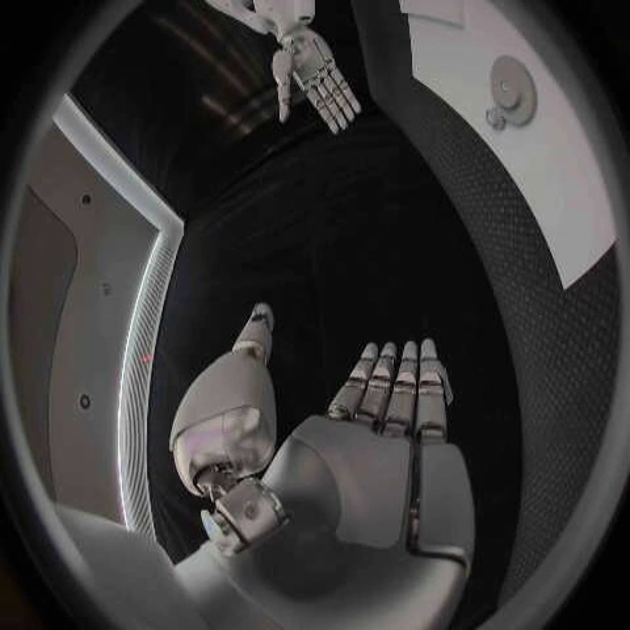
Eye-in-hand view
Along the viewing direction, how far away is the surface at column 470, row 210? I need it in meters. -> About 0.182 meters.
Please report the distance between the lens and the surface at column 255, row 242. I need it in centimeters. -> About 74.2 centimeters.
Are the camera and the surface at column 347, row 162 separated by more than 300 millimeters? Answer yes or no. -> Yes.
